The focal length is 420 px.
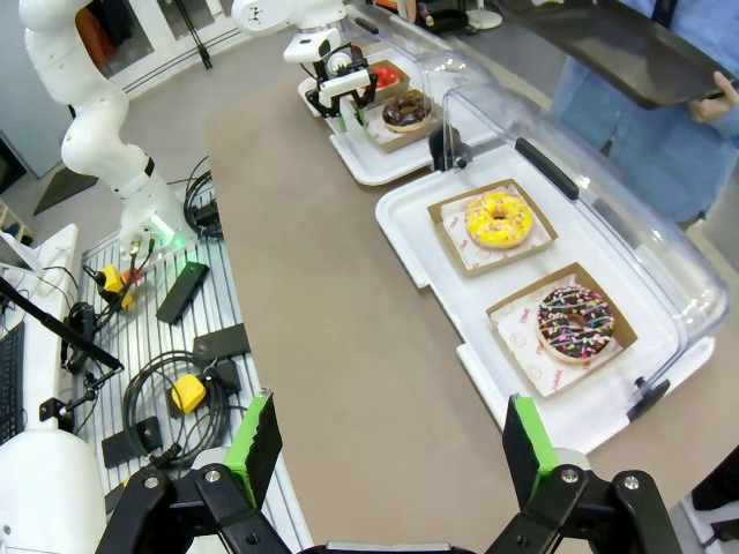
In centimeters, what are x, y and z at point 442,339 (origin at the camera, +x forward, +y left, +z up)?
(50.7, -8.9, -6.5)

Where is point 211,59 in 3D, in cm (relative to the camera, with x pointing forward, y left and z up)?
(334.6, 150.7, 216.4)

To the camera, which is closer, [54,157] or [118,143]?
[118,143]

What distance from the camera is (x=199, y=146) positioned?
2443 mm

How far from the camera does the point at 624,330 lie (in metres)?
0.419

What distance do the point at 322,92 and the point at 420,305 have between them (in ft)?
1.199

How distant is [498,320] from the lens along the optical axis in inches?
19.27

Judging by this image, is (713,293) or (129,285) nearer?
(713,293)

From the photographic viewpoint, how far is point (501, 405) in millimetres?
421

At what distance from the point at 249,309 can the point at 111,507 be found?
44.9cm

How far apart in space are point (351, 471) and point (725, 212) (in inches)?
78.94

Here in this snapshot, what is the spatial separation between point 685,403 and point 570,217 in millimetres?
308

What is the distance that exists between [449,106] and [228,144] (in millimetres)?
554

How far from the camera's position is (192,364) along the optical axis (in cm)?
70.9

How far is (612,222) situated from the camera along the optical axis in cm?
32.9

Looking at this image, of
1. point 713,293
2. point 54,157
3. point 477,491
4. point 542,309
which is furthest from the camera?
point 54,157

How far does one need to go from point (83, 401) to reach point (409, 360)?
0.657 metres

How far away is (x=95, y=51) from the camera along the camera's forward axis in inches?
106.85

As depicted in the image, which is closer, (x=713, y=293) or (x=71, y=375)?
(x=713, y=293)

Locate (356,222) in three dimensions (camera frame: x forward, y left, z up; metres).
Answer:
(0.647, 0.023, 0.102)

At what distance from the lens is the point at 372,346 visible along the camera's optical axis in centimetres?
52.3

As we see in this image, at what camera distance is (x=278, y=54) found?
299.4 cm

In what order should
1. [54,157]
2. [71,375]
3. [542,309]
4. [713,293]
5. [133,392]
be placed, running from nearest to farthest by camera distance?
[713,293]
[542,309]
[133,392]
[71,375]
[54,157]
